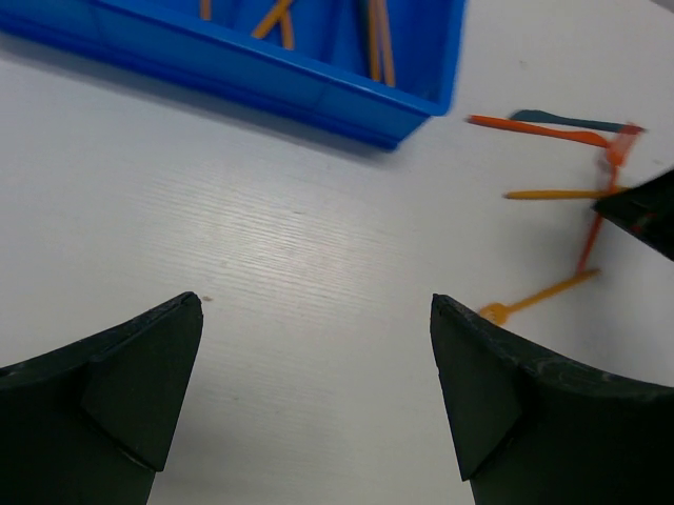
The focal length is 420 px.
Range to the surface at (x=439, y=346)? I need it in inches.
Estimated at 5.3 inches.
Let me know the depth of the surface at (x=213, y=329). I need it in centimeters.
I'd say 31.6 centimeters.
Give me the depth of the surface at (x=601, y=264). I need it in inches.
The depth is 17.2 inches.
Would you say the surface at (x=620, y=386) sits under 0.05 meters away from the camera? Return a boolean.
false
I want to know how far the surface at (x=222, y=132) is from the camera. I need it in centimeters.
It's roughly 33.9 centimeters from the lens.
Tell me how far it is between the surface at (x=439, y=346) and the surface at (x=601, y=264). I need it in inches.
I'd say 15.5 inches.
